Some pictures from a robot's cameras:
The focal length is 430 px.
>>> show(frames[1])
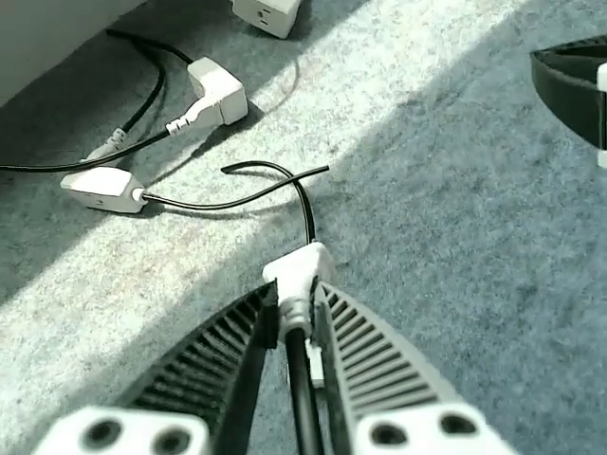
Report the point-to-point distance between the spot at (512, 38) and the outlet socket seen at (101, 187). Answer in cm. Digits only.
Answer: 30.1
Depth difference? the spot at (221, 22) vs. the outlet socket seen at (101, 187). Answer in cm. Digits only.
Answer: 9.4
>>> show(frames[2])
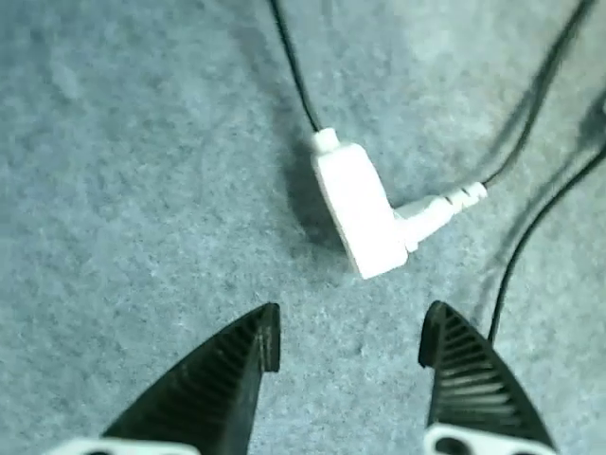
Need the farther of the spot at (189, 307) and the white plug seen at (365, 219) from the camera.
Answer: spot at (189, 307)
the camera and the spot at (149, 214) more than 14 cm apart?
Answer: yes
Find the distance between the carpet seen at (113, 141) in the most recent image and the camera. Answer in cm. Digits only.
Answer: 16.6
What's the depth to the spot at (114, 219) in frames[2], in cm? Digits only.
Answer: 17.5
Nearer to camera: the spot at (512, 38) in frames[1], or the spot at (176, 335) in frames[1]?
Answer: spot at (176, 335) in frames[1]
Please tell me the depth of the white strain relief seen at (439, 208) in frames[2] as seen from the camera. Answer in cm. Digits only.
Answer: 17.1
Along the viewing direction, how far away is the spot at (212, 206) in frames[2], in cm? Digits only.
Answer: 17.8
